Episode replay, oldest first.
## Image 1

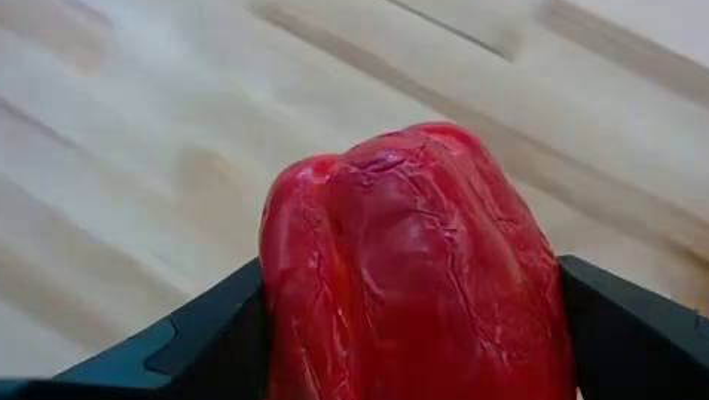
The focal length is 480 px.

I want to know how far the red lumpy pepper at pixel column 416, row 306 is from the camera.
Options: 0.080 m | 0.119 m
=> 0.080 m
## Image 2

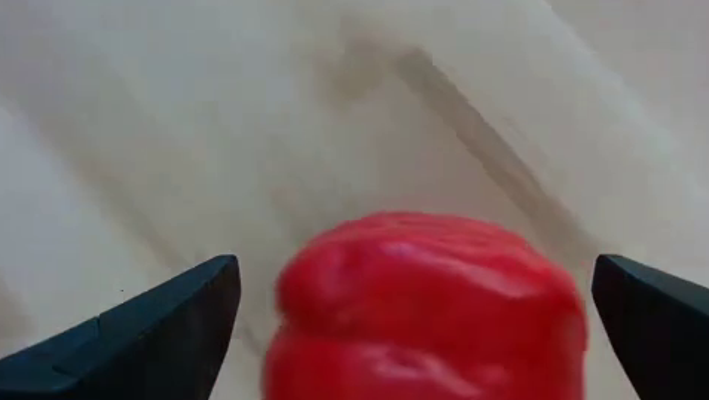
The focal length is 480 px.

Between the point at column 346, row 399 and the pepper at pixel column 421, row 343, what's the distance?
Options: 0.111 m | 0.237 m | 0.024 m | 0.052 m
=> 0.024 m
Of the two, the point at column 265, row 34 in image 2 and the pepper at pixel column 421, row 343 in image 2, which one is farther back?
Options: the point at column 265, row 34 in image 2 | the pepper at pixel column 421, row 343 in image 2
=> the point at column 265, row 34 in image 2
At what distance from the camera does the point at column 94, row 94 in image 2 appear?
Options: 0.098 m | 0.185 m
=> 0.185 m
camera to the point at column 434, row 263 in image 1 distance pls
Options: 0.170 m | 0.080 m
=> 0.080 m
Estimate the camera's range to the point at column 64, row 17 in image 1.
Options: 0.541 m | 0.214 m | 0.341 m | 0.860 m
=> 0.341 m
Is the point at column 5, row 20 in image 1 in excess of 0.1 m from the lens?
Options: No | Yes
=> Yes
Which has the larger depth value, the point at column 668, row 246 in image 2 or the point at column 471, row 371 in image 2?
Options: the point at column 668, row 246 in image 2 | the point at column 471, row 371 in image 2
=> the point at column 668, row 246 in image 2
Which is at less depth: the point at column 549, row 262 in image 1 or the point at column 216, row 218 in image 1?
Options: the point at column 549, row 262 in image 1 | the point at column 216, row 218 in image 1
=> the point at column 549, row 262 in image 1
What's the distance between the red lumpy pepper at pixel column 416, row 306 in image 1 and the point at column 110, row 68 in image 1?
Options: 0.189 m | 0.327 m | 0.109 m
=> 0.327 m
